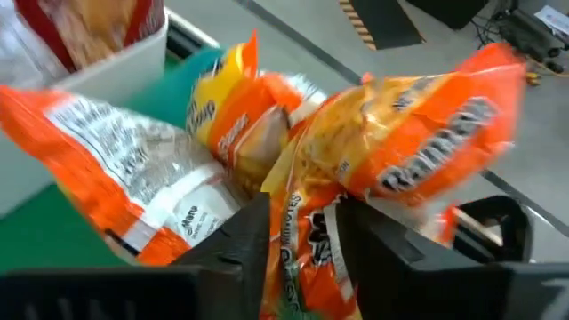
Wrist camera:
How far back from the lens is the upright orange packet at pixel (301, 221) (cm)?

9.4 centimeters or so.

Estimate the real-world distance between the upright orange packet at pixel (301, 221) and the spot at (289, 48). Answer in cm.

Just about 157.0 centimeters.

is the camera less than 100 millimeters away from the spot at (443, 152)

yes

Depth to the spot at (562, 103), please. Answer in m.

Roughly 2.076 meters from the viewpoint.

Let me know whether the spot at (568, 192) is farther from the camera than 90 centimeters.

yes

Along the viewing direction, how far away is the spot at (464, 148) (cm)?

The spot at (464, 148) sits about 7.7 centimeters away.

